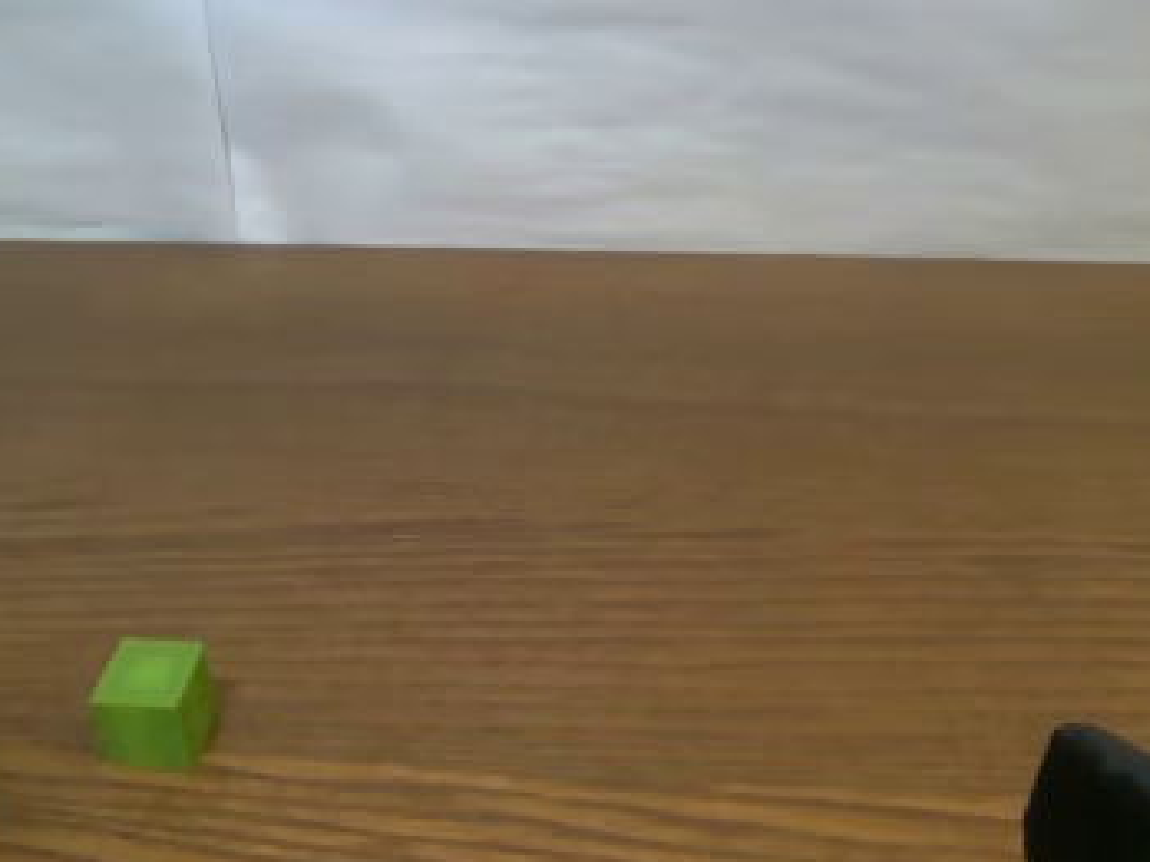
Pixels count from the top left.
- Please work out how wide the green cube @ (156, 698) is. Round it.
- 0.03 m.
